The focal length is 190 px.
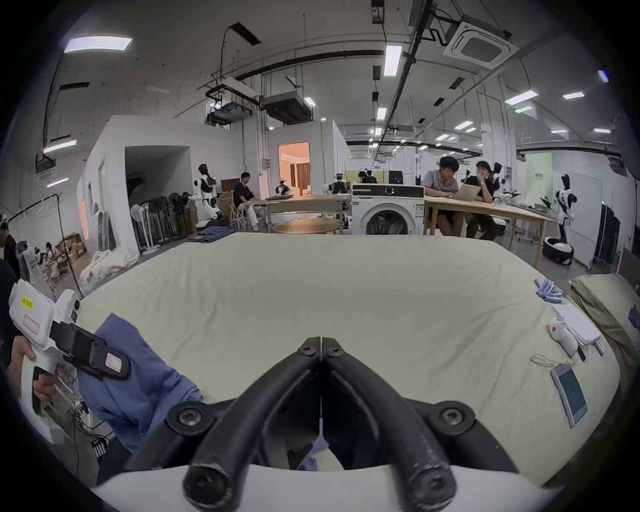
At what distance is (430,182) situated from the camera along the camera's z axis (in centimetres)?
190.0

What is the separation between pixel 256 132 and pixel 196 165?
234.4 cm

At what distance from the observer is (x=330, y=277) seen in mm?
585

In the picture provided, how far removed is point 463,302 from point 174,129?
231.90 inches

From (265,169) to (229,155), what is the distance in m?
1.38

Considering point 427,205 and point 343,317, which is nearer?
point 343,317

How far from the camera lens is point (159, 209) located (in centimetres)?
334.6

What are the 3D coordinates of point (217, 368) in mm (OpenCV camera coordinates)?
(-183, 202, 269)

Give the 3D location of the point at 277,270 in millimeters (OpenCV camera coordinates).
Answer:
(-148, 50, 649)

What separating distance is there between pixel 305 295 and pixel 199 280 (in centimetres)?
39.7

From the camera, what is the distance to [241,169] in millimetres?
5726

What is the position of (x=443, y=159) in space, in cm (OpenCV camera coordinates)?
(142.9, -111.5, 170.1)

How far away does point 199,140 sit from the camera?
396.4 cm

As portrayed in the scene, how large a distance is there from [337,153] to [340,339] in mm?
7079

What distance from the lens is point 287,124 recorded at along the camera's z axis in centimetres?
555.7

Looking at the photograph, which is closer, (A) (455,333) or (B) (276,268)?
(A) (455,333)

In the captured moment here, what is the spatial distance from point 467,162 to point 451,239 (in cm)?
1000.6

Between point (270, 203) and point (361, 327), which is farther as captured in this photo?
point (270, 203)

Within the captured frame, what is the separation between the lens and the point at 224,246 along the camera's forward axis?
93.8 centimetres

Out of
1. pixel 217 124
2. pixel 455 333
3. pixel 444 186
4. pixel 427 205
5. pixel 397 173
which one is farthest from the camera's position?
pixel 397 173

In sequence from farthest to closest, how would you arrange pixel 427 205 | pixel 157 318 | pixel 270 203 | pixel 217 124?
pixel 217 124 → pixel 270 203 → pixel 427 205 → pixel 157 318

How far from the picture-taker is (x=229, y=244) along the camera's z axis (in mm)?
976

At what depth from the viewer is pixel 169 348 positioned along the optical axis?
29.0cm
